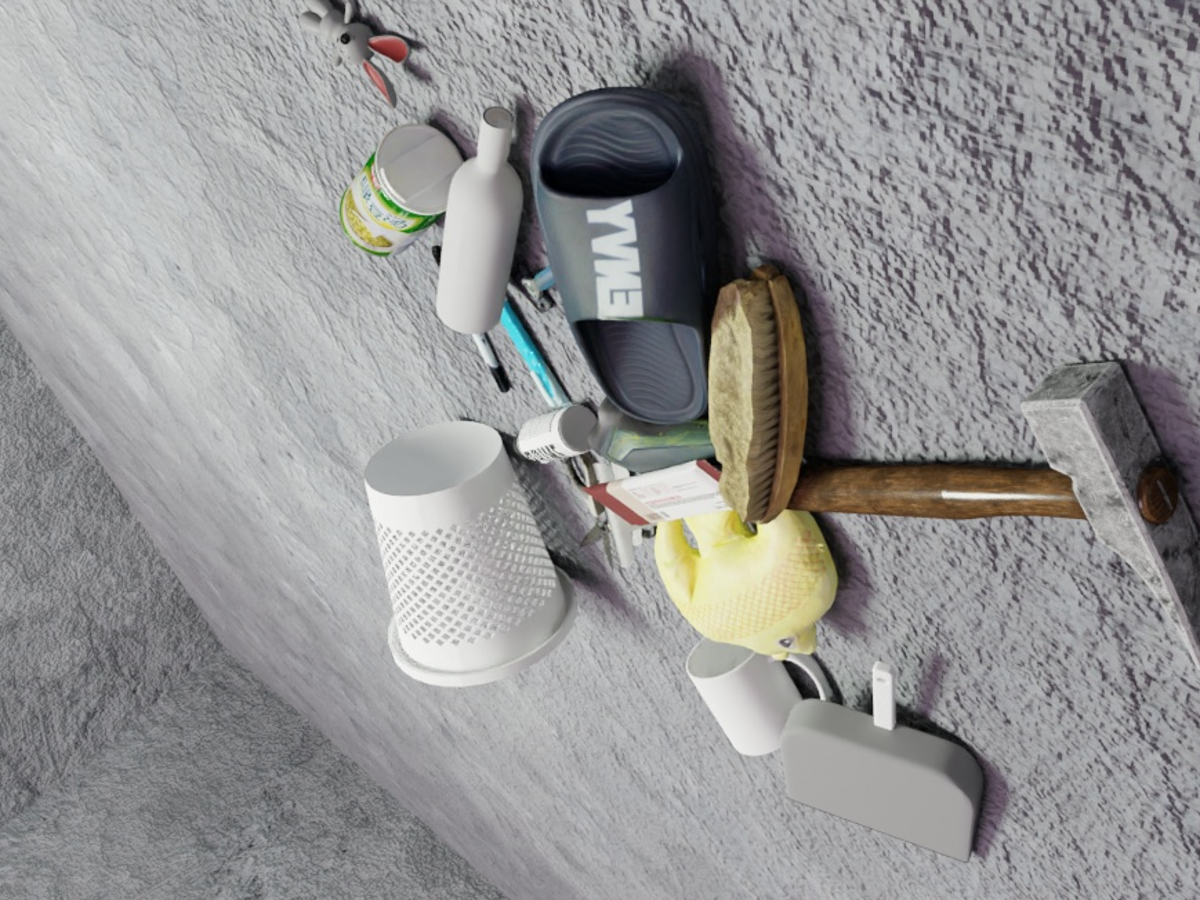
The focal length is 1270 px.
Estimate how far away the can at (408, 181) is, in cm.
96.1
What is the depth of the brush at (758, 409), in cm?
80.8
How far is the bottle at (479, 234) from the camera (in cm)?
91.0
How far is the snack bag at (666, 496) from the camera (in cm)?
94.2
